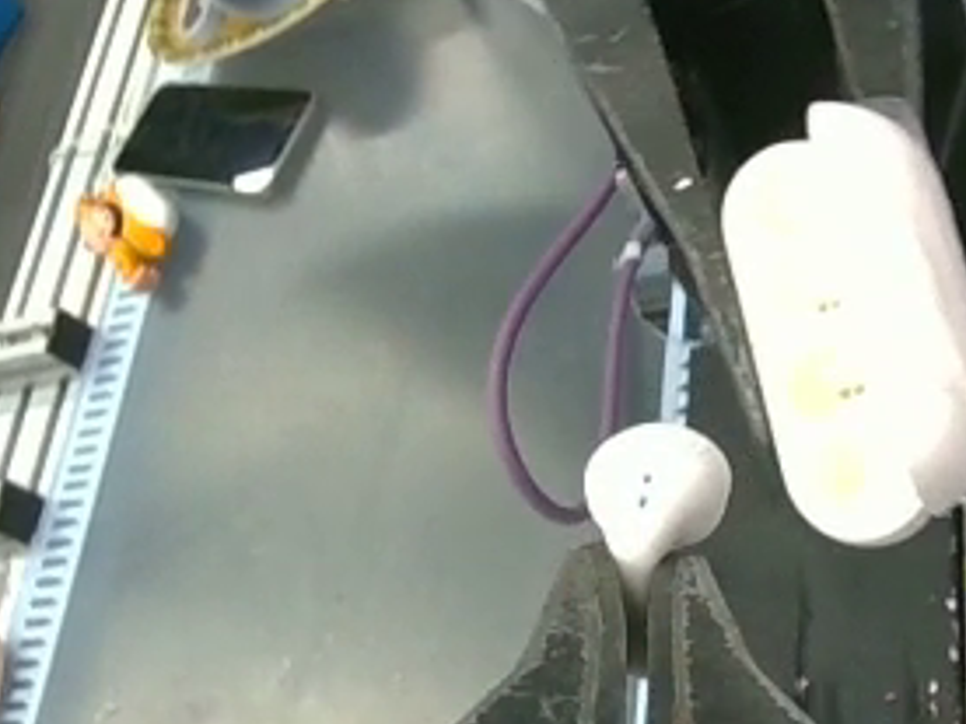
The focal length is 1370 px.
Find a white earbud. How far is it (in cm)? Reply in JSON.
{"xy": [659, 494], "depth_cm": 14.6}
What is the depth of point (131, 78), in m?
0.892
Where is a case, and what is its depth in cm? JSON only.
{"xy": [862, 320], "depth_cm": 21.0}
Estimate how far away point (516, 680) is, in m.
0.107
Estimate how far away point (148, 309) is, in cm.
78.9
